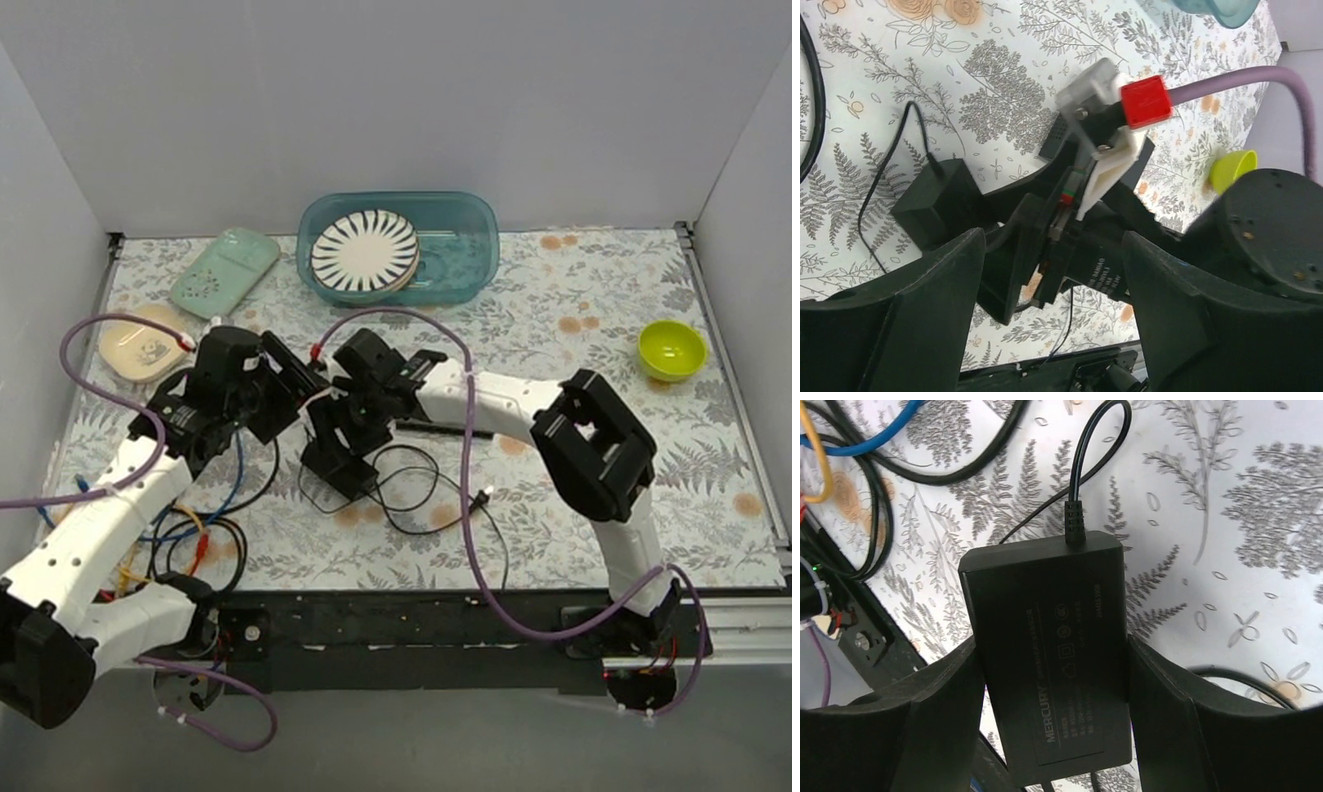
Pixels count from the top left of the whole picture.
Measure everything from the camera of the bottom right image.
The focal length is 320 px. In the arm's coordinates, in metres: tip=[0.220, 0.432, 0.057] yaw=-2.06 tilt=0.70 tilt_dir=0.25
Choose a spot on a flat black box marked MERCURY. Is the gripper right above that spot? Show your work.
Flat black box marked MERCURY: pixel (1045, 645)
Going straight down, the gripper lands at: (1058, 640)
Error right in the image ~ 0.009 m, after correcting for the viewing angle (in raw pixels, the point is left of the landing spot)
Error up in the image ~ 0.013 m
Image right, in the arm's axes = (cos(yaw), sin(yaw)) = (cos(-2.06), sin(-2.06)) = (-0.470, -0.883)
Image up, in the arm's axes = (-sin(yaw), cos(yaw)) = (0.883, -0.470)
Move = error right * image right + error up * image up = 0.009 * (-0.470, -0.883) + 0.013 * (0.883, -0.470) = (0.007, -0.014) m
Goal = tip + move = (0.220, 0.432) + (0.007, -0.014) = (0.227, 0.418) m
Length of the move = sqrt(0.007**2 + (-0.014)**2) = 0.016 m
Lined up (within 0.02 m)? 0.016 < 0.02, so yes
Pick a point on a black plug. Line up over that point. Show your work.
Black plug: pixel (1074, 523)
Going straight down, the gripper lands at: (1058, 640)
Error right in the image ~ 0.010 m
Error up in the image ~ 0.055 m
Image right, in the arm's axes = (cos(yaw), sin(yaw)) = (cos(-2.06), sin(-2.06)) = (-0.470, -0.883)
Image up, in the arm's axes = (-sin(yaw), cos(yaw)) = (0.883, -0.470)
Move = error right * image right + error up * image up = 0.010 * (-0.470, -0.883) + 0.055 * (0.883, -0.470) = (0.044, -0.035) m
Goal = tip + move = (0.220, 0.432) + (0.044, -0.035) = (0.264, 0.397) m
Length of the move = sqrt(0.044**2 + (-0.035)**2) = 0.056 m
Already lined up (within 0.02 m)? 0.056 >= 0.02, so no
